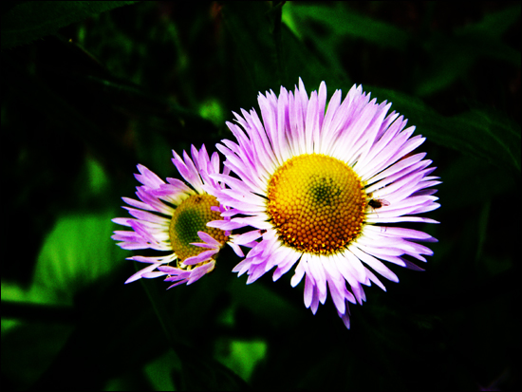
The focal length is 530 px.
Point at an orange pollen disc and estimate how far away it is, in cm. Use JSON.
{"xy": [316, 203], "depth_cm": 6.5}
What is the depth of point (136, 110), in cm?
8.7
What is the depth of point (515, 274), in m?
0.073
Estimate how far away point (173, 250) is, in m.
0.071
